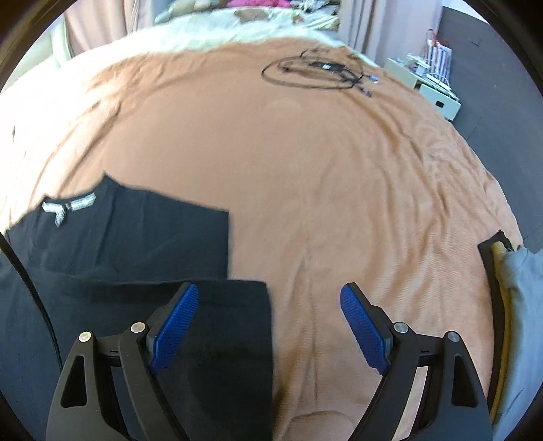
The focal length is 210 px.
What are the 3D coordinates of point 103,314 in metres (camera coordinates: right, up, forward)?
(-0.160, -0.078, 0.148)

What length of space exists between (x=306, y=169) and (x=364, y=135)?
0.139 metres

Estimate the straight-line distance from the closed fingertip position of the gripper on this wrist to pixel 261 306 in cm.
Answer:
5.2

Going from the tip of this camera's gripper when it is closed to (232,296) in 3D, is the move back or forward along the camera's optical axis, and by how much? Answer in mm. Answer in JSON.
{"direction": "forward", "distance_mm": 46}

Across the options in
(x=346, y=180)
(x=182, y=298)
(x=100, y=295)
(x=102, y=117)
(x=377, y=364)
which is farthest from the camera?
(x=102, y=117)

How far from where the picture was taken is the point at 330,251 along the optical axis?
20.7 cm

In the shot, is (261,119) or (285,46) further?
(285,46)

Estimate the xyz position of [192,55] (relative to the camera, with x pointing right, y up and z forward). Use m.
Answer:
(-0.255, 0.574, 0.486)

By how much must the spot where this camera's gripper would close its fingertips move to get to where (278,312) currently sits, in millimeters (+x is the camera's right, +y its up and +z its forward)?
(5, -32, 48)

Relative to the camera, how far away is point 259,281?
19.4cm

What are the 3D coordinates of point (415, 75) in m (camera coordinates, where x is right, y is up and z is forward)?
(0.801, 0.871, 0.750)

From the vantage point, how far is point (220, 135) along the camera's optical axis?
296 millimetres

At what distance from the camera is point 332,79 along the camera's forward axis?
1.314ft

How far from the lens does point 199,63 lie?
45.0 cm

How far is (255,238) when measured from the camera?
0.216 m

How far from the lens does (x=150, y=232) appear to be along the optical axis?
19.6 centimetres

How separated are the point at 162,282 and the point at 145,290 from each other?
0.065 ft

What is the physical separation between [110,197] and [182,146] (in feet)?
0.427

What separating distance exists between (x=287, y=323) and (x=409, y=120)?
1.481 ft

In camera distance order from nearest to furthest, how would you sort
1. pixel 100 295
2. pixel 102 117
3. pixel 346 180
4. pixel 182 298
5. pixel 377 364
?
1. pixel 377 364
2. pixel 182 298
3. pixel 100 295
4. pixel 346 180
5. pixel 102 117

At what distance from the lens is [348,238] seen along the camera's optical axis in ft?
0.701

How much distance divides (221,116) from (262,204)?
198 millimetres

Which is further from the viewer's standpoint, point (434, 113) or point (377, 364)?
point (434, 113)

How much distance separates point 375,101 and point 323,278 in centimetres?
41.2

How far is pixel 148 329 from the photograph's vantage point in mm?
72

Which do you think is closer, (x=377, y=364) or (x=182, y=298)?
(x=377, y=364)

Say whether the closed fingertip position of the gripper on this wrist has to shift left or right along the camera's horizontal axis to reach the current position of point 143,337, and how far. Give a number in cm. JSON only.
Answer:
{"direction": "left", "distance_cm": 5.2}
